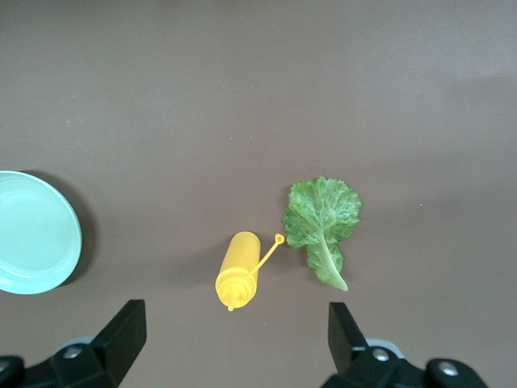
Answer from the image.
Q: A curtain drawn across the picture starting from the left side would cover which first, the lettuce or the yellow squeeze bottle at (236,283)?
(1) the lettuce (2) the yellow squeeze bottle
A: 2
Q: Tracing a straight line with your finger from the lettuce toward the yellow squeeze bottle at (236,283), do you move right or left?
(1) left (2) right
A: 1
